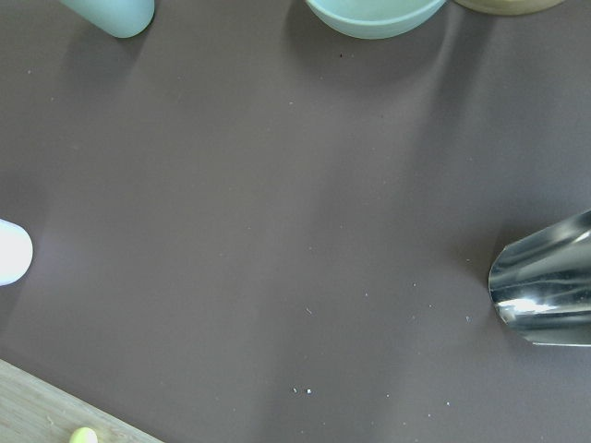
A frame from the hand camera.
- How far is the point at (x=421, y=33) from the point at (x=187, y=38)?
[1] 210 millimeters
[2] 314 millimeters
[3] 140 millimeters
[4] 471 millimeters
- 1
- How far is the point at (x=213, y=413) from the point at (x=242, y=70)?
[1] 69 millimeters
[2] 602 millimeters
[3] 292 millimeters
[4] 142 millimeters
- 3
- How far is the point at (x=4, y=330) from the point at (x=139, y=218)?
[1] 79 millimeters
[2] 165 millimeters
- 2
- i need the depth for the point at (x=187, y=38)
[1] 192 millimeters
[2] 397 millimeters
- 2
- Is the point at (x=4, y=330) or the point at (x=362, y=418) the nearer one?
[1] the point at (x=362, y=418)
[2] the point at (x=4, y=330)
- 1
